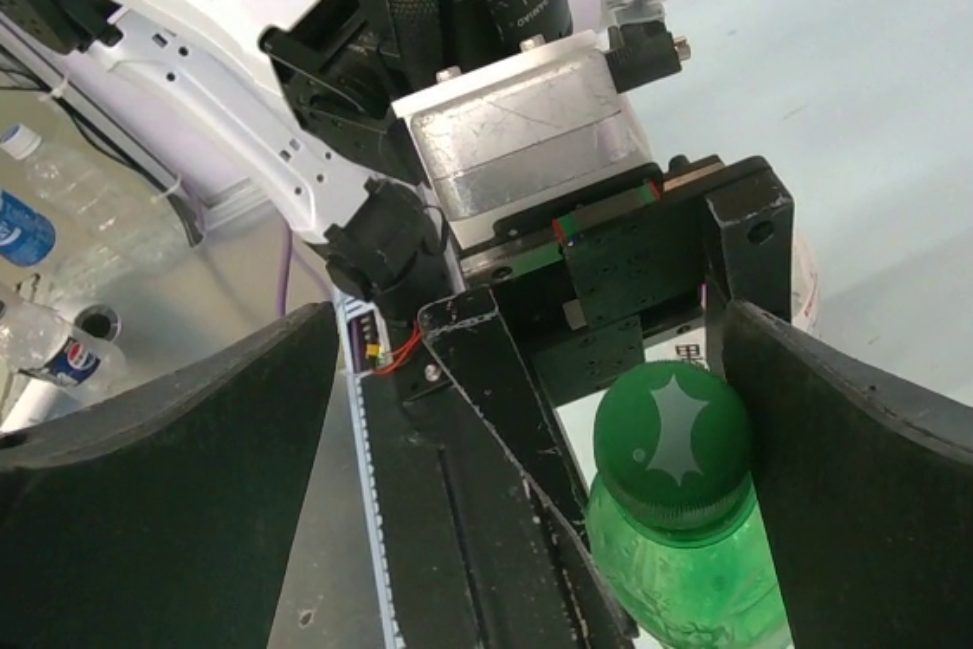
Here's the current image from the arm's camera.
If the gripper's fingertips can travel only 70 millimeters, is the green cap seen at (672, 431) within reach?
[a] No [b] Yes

[b]

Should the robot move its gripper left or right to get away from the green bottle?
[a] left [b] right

[a]

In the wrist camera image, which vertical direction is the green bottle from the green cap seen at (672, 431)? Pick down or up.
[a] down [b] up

[a]

